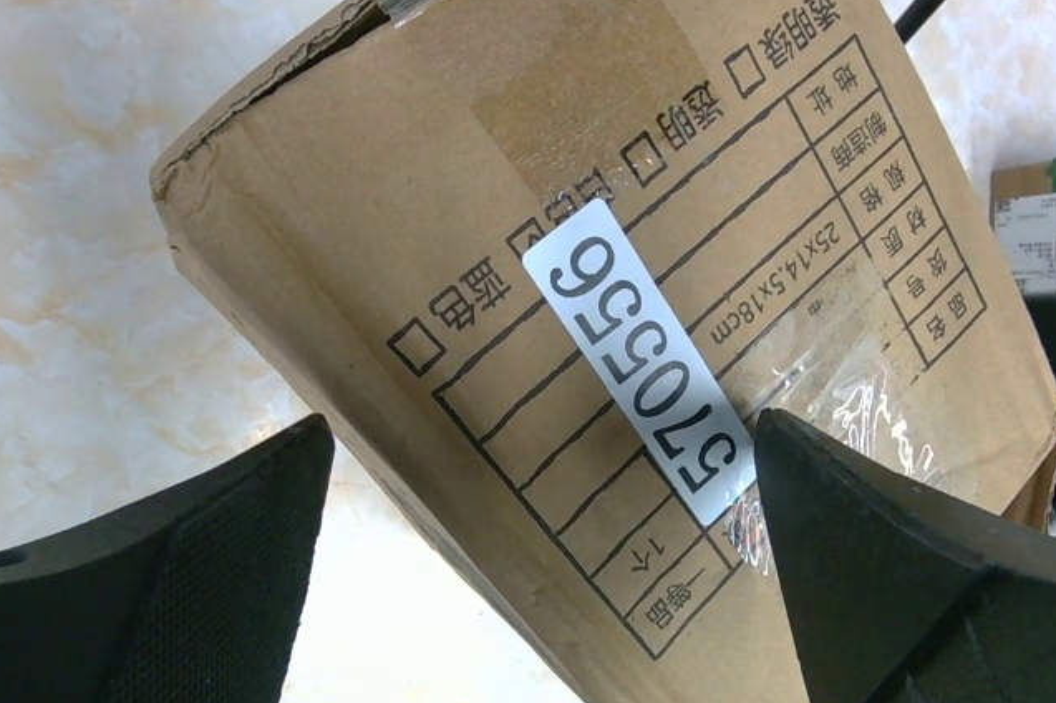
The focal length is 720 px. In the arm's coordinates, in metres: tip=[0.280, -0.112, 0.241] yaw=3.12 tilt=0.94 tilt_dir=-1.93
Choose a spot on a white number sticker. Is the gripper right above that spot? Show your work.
White number sticker: pixel (586, 269)
Where the gripper would land: (547, 428)
Gap right in the picture ≈ 0.000 m
Gap up in the picture ≈ 0.031 m
Picture right, in the arm's axes = (cos(yaw), sin(yaw)) = (cos(3.12), sin(3.12)) = (-1.000, 0.022)
Picture up, in the arm's axes = (-sin(yaw), cos(yaw)) = (-0.022, -1.000)
Move = gap right × picture right + gap up × picture up = 0.000 × (-1.000, 0.022) + 0.031 × (-0.022, -1.000) = (-0.001, -0.031) m
New position = tip + move = (0.280, -0.112) + (-0.001, -0.031) = (0.279, -0.143) m
Distance to move = √((-0.001)² + (-0.031)²) = 0.031 m
Lined up (within 0.02 m)? 0.031 ≥ 0.02, so no
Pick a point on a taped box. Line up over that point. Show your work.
Taped box: pixel (572, 211)
Where the gripper would land: (547, 428)
Gap right in the picture ≈ -0.003 m
Gap up in the picture ≈ 0.042 m
Picture right, in the arm's axes = (cos(yaw), sin(yaw)) = (cos(3.12), sin(3.12)) = (-1.000, 0.022)
Picture up, in the arm's axes = (-sin(yaw), cos(yaw)) = (-0.022, -1.000)
Move = gap right × picture right + gap up × picture up = -0.003 × (-1.000, 0.022) + 0.042 × (-0.022, -1.000) = (0.002, -0.042) m
New position = tip + move = (0.280, -0.112) + (0.002, -0.042) = (0.282, -0.154) m
Distance to move = √(0.002² + (-0.042)²) = 0.042 m
Lined up before moving (within 0.02 m)? 0.042 ≥ 0.02, so no
